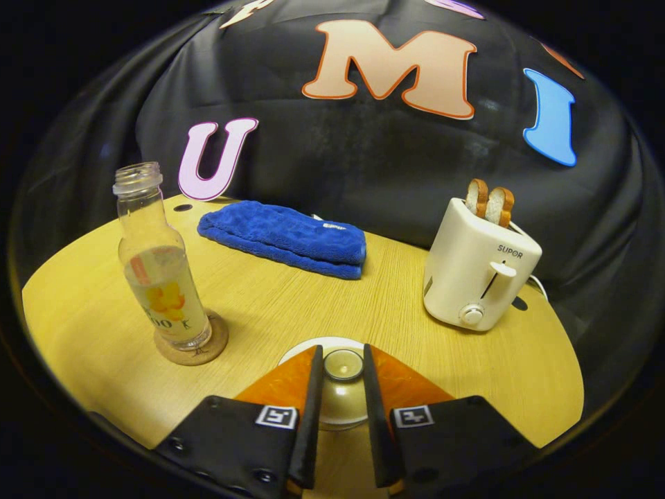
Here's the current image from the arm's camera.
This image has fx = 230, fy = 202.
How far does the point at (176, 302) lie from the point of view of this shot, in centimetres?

14.7 cm

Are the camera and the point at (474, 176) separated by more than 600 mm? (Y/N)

N

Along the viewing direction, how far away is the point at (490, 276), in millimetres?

218 mm

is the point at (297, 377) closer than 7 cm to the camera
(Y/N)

N

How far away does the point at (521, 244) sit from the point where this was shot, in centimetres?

19.3 cm

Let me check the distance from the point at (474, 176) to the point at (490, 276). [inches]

12.2 in

